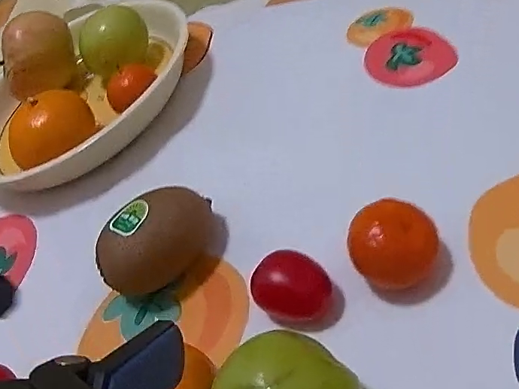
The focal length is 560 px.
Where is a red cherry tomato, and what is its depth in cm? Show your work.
Pixel: (290, 285)
Edge pixels: (259, 262), (327, 316)
Apparent span = sqrt((327 - 259)^2 + (316 - 262)^2) = 87 px
Physical span: about 3.8 cm
Depth = focal length * physical span / apparent span = 560 * 3.8 / 87 = 24.5 cm
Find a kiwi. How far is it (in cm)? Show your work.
Pixel: (156, 240)
Edge pixels: (135, 197), (177, 281)
Apparent span = sqrt((177 - 135)^2 + (281 - 197)^2) = 94 px
Physical span: about 4.6 cm
Depth = focal length * physical span / apparent span = 560 * 4.6 / 94 = 27.4 cm
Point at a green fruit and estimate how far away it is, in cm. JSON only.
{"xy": [113, 36], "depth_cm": 37.5}
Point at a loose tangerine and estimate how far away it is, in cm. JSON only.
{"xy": [394, 244], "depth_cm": 23.1}
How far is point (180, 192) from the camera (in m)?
0.272
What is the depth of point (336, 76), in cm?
35.6
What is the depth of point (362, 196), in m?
0.287
